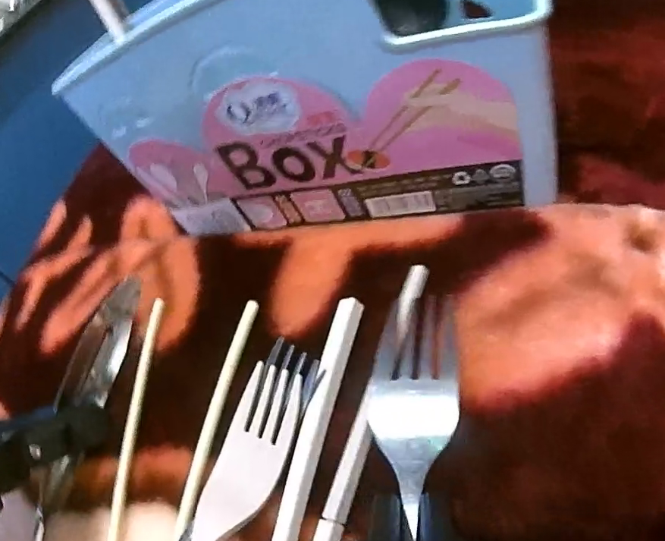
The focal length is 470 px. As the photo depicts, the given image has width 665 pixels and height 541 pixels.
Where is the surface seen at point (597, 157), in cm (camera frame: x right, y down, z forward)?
(11.4, -5.7, 18.2)

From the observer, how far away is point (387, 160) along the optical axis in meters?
0.163

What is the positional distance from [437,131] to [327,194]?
5.3 cm

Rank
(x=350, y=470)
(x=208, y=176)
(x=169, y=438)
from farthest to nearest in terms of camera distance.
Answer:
(x=208, y=176), (x=169, y=438), (x=350, y=470)

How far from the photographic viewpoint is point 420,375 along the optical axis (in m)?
0.125

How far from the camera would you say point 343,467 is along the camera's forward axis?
0.122 metres

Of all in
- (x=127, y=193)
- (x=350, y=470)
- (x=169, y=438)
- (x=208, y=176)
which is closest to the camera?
(x=350, y=470)

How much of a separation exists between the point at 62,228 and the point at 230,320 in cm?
25.7

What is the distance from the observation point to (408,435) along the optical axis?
117mm

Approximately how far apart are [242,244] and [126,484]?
4.45 inches

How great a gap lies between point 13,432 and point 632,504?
207mm

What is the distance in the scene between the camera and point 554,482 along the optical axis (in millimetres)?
100

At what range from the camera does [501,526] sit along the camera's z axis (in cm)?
9.9

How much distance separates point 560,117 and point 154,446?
22.4cm

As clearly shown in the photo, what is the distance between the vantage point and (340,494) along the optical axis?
0.385 ft

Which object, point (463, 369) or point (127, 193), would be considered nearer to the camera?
point (463, 369)

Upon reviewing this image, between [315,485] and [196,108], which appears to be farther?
[196,108]

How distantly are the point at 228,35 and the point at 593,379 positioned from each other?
150 mm

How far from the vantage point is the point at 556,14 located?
24.9cm

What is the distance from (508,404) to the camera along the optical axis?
0.388 ft

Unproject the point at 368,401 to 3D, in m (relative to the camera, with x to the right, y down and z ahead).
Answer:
(0.010, 0.036, 0.126)

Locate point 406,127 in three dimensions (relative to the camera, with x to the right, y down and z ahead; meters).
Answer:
(0.023, -0.049, 0.149)

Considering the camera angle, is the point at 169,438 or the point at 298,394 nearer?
the point at 298,394
